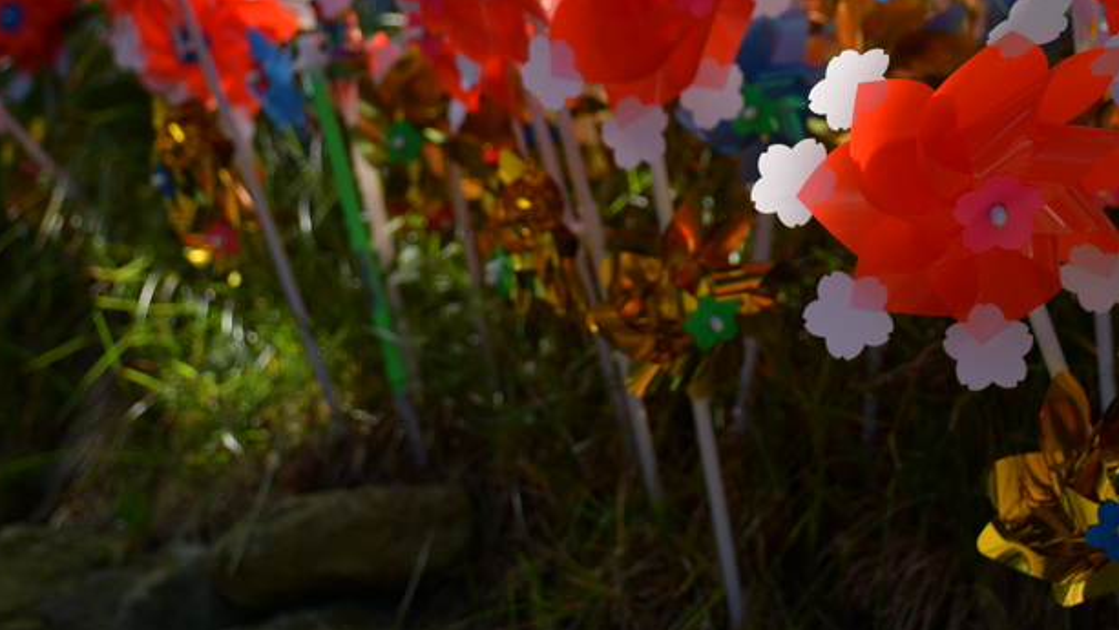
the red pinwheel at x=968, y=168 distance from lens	69.1 cm
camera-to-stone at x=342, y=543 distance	107.9 cm
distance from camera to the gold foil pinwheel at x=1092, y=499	76.8 cm
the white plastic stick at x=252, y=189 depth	111.1 cm
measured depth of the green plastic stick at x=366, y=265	112.2 cm
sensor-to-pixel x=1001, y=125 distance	69.2 cm
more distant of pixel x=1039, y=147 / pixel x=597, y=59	pixel x=597, y=59
